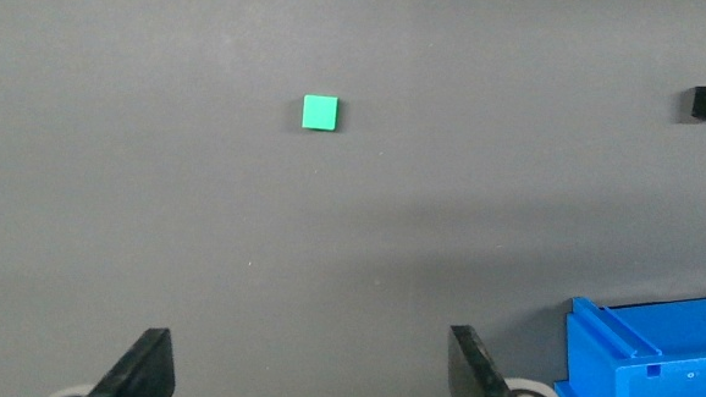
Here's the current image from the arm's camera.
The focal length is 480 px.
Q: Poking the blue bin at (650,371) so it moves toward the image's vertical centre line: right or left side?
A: Right.
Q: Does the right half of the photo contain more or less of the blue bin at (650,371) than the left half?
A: More.
